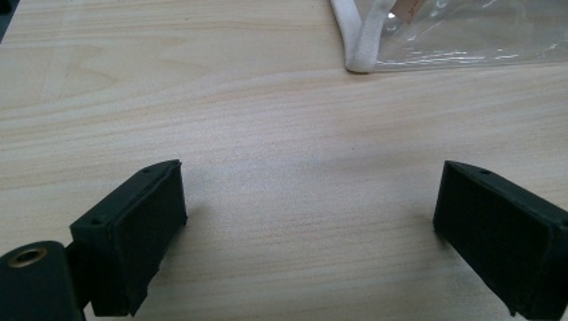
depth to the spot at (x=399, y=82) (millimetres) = 131
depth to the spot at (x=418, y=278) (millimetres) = 94
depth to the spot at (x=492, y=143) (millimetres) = 117
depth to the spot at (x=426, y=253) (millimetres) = 98
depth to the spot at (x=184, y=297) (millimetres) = 92
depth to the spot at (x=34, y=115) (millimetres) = 124
